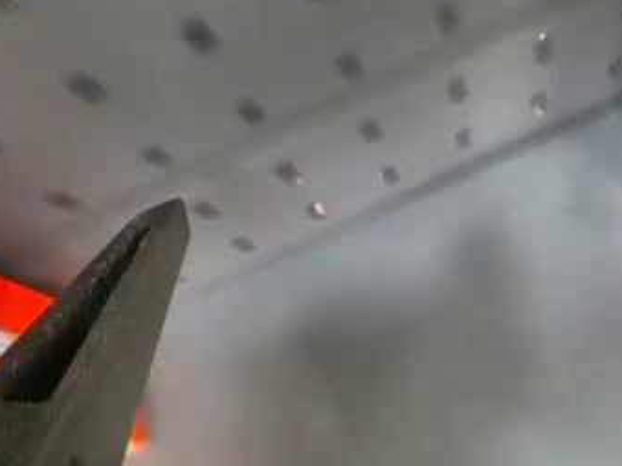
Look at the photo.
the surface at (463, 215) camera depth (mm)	183
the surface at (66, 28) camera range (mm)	111
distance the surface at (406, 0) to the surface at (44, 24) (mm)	69
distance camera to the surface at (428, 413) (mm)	163
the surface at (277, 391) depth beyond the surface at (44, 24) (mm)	69
